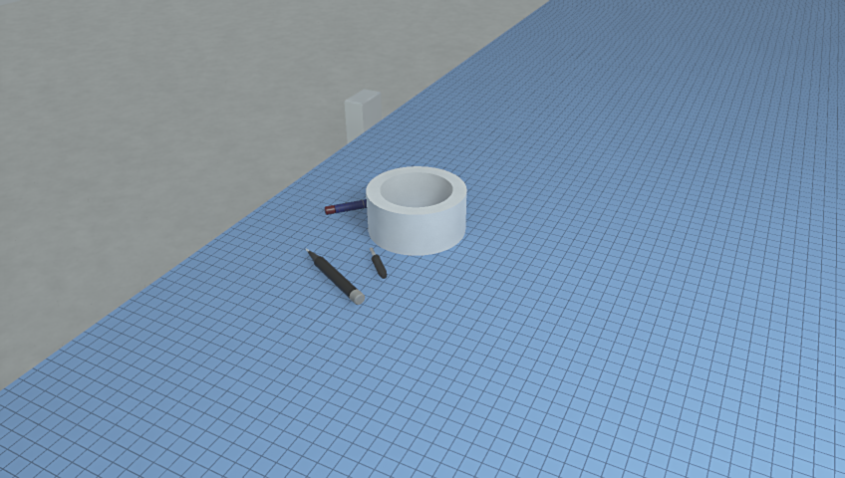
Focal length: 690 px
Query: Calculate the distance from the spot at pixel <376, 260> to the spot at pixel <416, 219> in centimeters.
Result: 5.6
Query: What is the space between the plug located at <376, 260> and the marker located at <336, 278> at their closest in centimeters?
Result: 3.0
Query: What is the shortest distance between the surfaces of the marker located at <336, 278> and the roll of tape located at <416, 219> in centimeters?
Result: 6.1
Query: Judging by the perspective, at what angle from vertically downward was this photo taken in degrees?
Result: 57
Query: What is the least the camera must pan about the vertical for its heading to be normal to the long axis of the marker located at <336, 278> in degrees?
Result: 54
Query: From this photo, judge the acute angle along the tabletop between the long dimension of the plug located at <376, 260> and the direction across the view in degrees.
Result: 72
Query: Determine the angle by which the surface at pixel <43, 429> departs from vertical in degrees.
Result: 90
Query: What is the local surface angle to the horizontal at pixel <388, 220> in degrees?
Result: 90
